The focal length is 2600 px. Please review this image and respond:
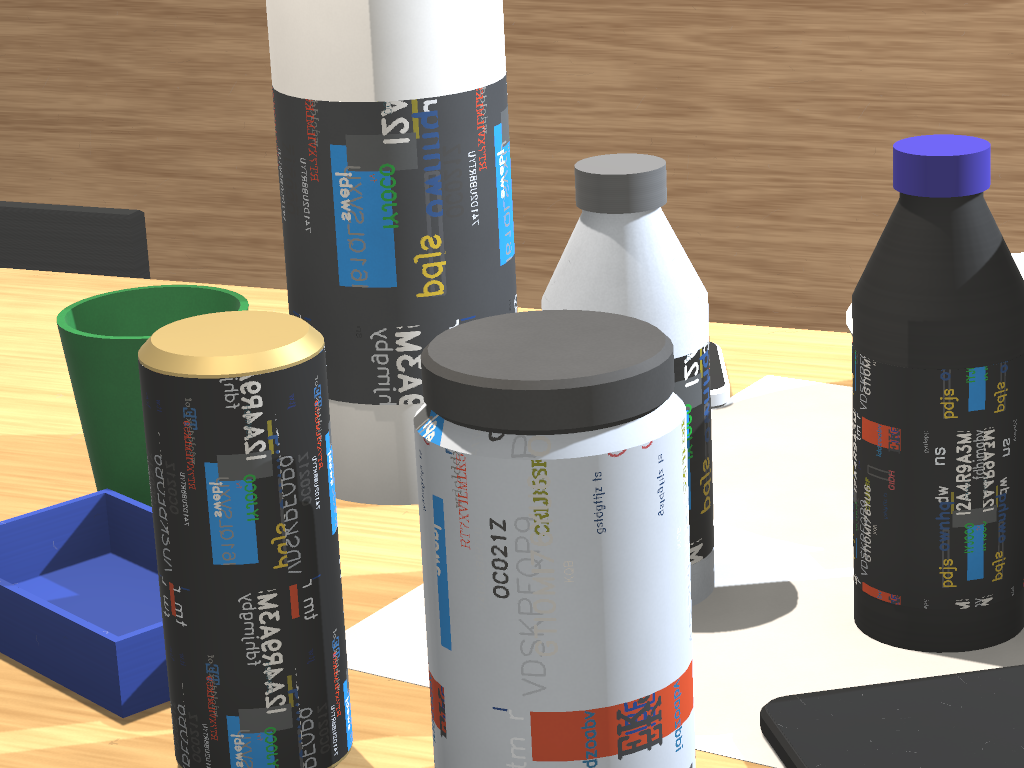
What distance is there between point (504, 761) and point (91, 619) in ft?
0.754

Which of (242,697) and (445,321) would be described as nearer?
(242,697)

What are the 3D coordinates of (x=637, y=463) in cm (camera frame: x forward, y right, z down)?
(68.1, 3.3, 2.1)

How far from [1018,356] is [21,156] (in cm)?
313.6

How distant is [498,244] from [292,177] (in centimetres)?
8.1

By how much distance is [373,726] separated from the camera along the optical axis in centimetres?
80.0

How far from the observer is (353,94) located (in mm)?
937

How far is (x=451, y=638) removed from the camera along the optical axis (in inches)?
27.70

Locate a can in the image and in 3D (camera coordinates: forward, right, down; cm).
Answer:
[247, 540], at (73.2, -7.4, 4.4)

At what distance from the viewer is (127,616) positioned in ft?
2.903

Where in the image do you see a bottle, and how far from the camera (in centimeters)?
[939,412], 80.7 centimeters

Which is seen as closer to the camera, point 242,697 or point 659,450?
point 659,450

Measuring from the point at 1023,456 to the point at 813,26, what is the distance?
99.84 inches

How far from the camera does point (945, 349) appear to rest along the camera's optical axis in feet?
2.628

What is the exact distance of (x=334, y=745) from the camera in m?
0.765

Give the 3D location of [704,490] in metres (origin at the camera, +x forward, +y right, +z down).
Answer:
(0.872, 0.064, 0.036)

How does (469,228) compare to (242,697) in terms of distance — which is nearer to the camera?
(242,697)

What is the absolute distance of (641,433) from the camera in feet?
2.240

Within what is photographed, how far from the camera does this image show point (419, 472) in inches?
27.70
